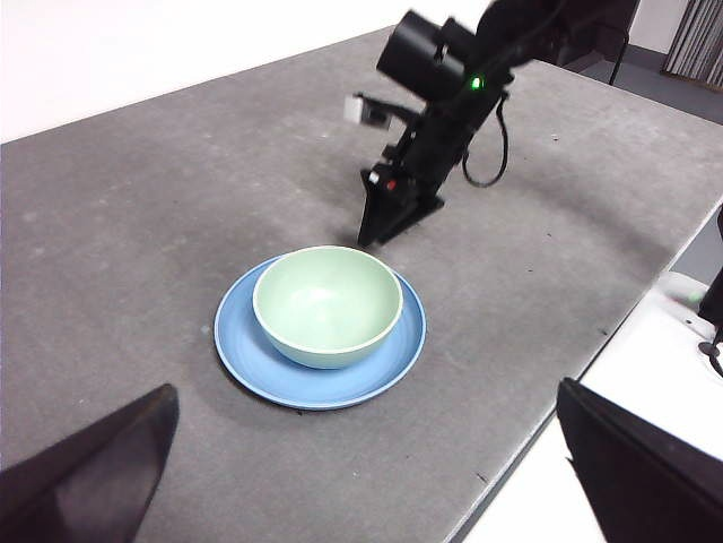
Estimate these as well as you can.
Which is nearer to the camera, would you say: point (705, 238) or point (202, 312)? point (202, 312)
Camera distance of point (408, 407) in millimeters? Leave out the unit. 451
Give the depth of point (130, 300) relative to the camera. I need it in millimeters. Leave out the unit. 526
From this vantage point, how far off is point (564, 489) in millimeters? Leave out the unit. 407
